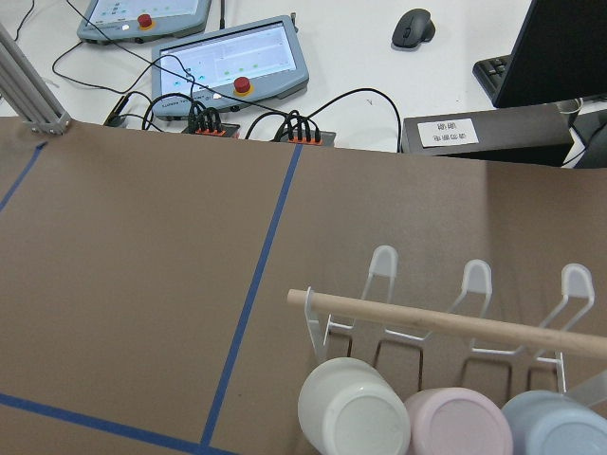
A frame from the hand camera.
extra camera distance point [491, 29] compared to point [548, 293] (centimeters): 40.2
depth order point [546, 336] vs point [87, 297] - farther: point [87, 297]
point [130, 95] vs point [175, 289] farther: point [130, 95]
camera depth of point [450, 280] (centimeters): 48.7
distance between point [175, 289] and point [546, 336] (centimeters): 39.1
